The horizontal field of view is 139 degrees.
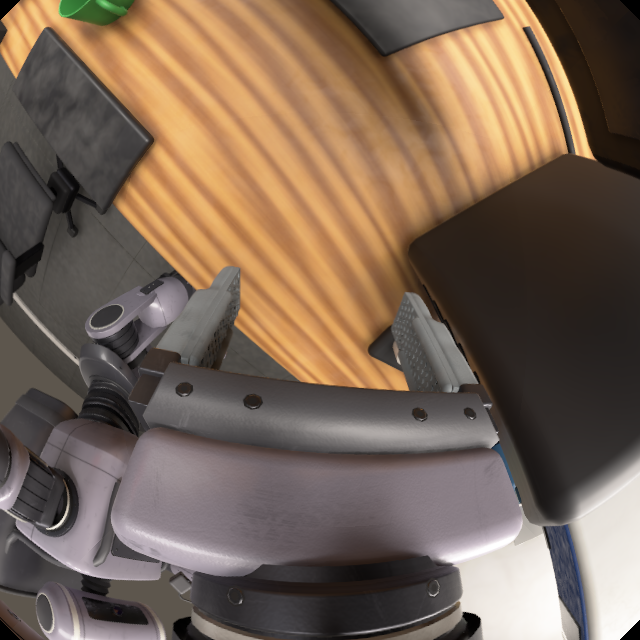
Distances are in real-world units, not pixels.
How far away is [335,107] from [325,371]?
47.3cm

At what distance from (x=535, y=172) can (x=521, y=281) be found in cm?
24.9

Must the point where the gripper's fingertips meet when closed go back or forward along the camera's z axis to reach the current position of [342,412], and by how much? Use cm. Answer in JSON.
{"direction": "back", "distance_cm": 9.1}

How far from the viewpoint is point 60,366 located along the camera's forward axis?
176.4 centimetres

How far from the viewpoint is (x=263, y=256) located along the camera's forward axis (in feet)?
1.276

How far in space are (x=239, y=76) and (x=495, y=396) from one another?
1.454 feet

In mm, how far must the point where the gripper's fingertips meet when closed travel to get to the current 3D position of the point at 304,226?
243

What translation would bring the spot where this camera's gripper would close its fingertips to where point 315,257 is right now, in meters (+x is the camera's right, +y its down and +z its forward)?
(-0.007, -0.083, 0.239)

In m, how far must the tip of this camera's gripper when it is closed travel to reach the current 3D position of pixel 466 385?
0.093

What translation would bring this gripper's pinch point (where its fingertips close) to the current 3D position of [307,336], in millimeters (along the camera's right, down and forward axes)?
(-24, 42, 333)

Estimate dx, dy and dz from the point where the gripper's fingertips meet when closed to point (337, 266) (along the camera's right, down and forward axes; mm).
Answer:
(26, -71, 248)

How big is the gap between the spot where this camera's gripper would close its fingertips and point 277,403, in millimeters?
98

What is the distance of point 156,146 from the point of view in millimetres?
271

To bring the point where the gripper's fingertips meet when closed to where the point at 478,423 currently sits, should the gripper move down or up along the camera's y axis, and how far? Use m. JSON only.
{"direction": "down", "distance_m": 0.042}

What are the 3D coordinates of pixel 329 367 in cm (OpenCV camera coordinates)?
(2.0, 9.8, 53.7)

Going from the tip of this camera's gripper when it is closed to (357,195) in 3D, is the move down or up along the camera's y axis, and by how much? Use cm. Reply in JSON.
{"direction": "up", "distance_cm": 16.0}

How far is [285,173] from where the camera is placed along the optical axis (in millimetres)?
315

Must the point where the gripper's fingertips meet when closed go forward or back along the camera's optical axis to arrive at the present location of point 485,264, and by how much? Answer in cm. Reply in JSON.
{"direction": "forward", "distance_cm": 7.9}

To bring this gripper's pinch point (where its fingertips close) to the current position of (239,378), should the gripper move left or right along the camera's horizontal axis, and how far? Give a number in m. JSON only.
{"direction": "left", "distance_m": 0.021}

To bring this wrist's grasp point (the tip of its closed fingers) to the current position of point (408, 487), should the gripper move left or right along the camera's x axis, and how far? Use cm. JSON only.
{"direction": "right", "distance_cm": 1.8}
